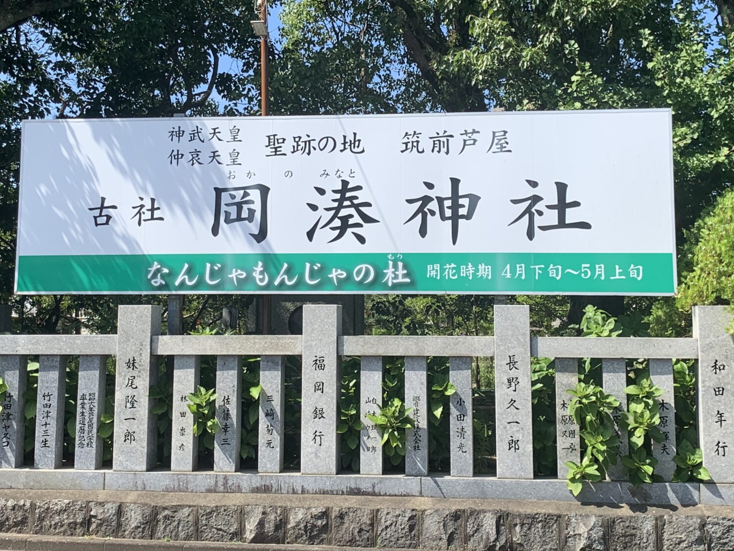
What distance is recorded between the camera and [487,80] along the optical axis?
10.6 metres

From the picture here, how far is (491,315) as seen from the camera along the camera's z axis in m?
13.6

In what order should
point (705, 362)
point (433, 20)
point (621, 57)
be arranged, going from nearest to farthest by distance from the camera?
point (705, 362)
point (621, 57)
point (433, 20)

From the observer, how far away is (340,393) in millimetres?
7186

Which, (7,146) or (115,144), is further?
(7,146)

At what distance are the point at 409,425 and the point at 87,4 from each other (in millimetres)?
8040

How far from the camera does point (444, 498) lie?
22.3 ft

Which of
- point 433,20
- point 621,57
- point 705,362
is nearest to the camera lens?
point 705,362

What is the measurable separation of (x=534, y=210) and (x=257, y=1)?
7.05 metres

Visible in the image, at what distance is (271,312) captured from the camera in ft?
30.8

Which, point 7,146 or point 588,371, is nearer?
point 588,371

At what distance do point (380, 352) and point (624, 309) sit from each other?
4.03m

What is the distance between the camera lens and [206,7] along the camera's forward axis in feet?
40.9

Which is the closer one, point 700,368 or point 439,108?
point 700,368

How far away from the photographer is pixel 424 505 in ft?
21.9

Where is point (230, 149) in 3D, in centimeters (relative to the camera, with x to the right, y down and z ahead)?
(-120, -111, 755)

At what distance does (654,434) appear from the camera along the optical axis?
660cm

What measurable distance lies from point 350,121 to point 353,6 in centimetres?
807

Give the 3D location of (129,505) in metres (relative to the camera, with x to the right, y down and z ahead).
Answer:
(-1.83, 1.76, 6.85)

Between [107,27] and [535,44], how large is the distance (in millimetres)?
5965

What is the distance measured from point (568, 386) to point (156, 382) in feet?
10.8

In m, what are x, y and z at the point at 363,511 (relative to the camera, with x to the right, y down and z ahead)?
(-0.02, 1.75, 6.66)

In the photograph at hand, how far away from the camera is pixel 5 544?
6.88 metres
